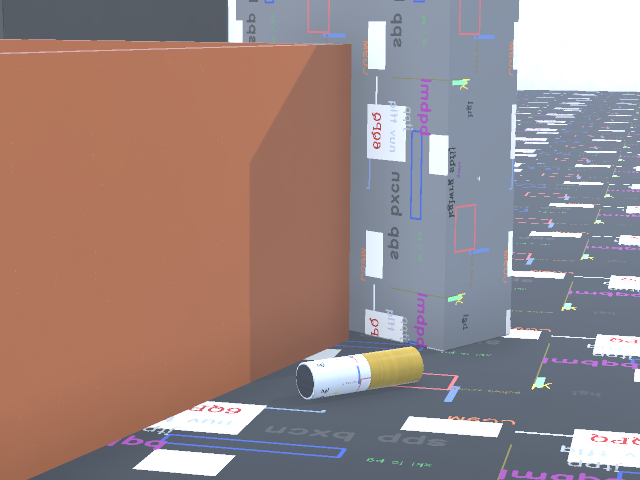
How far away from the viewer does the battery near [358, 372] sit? roughly 0.676 metres
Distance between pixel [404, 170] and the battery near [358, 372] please roughly 0.146 metres
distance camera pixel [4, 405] roughly 0.537 metres
